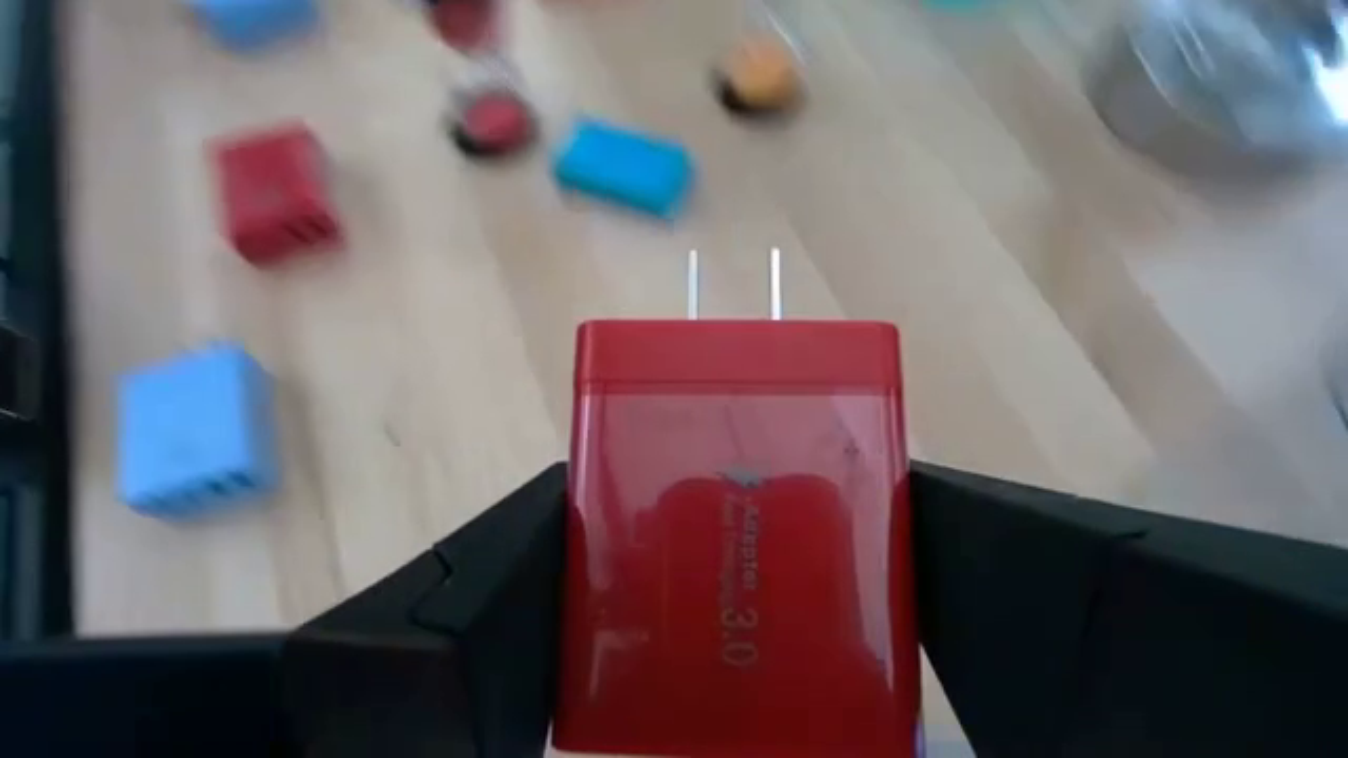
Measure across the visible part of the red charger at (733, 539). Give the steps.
Real size: about 4.4 cm
Edges: (567, 539), (908, 539)
Size in pixels = 908 - 567 = 341 px
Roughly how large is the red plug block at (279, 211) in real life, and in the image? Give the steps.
Real size: about 5.9 cm
Edges: (263, 134), (288, 254)
Size in pixels = sqrt((288 - 263)^2 + (254 - 134)^2) = 123 px
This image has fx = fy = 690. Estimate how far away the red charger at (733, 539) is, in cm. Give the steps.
Distance = focal length * real size / size in pixels = 690 * 4.4 / 341 = 8.9 cm
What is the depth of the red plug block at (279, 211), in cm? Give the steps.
Distance = focal length * real size / size in pixels = 690 * 5.9 / 123 = 33.1 cm
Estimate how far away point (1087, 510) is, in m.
0.070
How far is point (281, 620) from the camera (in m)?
0.256
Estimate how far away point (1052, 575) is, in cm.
6.4
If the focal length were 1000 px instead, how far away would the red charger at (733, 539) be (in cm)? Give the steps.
Distance = focal length * real size / size in pixels = 1000 * 4.4 / 341 = 12.9 cm
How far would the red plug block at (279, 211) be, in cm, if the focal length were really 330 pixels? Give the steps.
Distance = focal length * real size / size in pixels = 330 * 5.9 / 123 = 15.8 cm
